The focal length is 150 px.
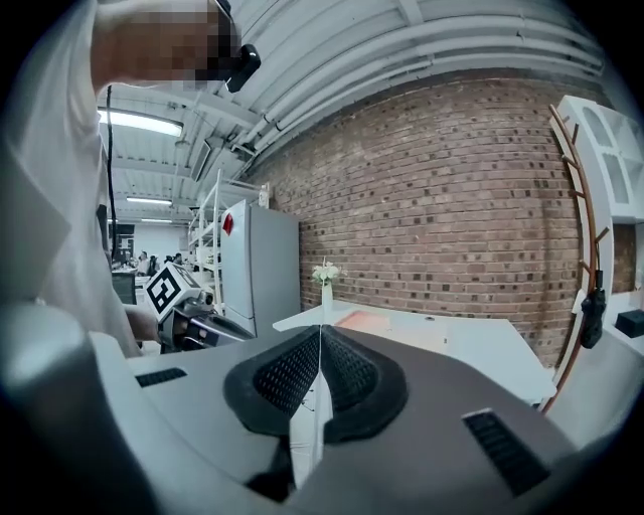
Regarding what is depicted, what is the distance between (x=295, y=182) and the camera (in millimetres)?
1575

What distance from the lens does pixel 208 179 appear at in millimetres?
2394

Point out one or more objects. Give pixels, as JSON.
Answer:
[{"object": "sheet", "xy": [320, 402]}]

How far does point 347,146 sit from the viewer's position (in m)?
1.171

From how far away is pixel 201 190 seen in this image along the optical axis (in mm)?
2793

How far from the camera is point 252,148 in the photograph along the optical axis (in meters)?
1.767

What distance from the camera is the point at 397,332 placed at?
65.2 cm

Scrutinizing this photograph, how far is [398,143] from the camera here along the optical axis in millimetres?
907

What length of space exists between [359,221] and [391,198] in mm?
288

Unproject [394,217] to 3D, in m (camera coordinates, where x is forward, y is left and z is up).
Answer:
(0.960, -0.487, 0.238)

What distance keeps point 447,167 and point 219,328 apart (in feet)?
4.163

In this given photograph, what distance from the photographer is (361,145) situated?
1089 mm

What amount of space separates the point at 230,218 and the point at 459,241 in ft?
5.222

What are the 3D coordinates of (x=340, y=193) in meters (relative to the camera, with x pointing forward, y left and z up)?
(1.224, -0.148, 0.499)

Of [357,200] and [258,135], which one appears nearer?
[357,200]

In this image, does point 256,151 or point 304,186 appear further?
point 256,151

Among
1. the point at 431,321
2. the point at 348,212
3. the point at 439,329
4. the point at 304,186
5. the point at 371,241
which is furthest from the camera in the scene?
the point at 304,186

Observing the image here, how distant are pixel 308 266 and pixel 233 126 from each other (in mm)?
2288
